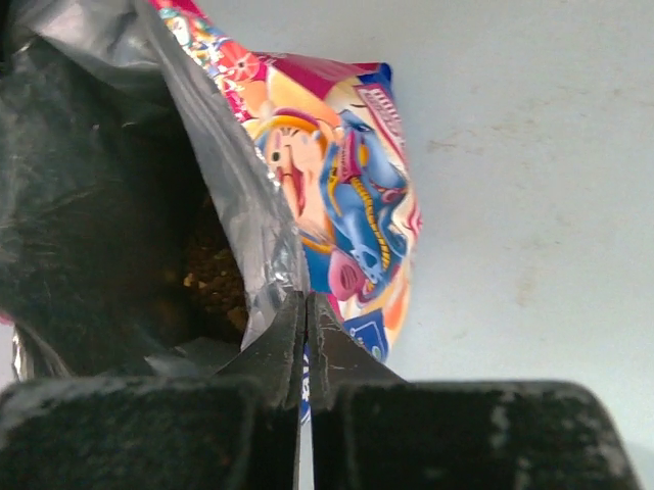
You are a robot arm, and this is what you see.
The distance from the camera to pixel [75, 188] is 24.8 centimetres.
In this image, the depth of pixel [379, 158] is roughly 28.0 centimetres.
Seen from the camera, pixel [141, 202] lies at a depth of 30.4 centimetres.
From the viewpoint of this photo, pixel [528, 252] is 36.5 centimetres away.
